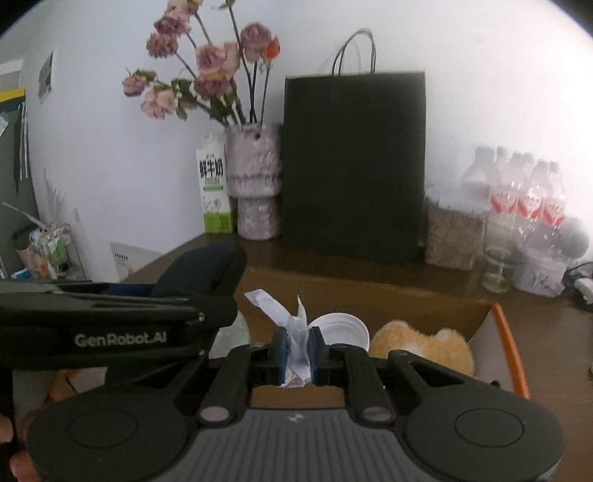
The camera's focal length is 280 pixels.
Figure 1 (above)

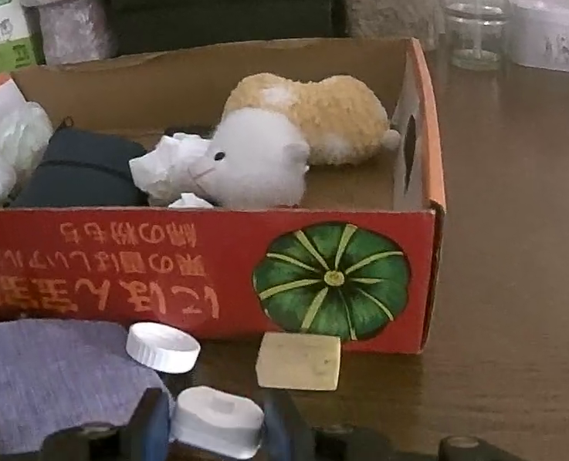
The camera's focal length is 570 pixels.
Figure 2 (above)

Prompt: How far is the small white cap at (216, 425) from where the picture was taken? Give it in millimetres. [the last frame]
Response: 131 millimetres

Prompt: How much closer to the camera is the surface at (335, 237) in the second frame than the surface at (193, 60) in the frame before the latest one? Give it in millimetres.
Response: 350 millimetres

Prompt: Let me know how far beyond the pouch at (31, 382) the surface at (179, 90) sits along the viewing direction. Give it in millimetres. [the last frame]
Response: 227 millimetres

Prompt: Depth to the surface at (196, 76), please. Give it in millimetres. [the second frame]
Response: 421 millimetres

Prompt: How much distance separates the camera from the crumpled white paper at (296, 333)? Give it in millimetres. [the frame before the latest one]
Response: 135 millimetres

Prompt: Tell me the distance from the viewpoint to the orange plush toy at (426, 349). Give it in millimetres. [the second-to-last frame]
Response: 202 millimetres

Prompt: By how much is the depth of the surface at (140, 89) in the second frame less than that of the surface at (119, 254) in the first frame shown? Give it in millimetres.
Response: 655 millimetres

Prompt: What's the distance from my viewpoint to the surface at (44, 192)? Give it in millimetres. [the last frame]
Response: 293 millimetres

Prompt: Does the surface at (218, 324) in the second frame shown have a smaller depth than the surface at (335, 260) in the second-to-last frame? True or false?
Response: True

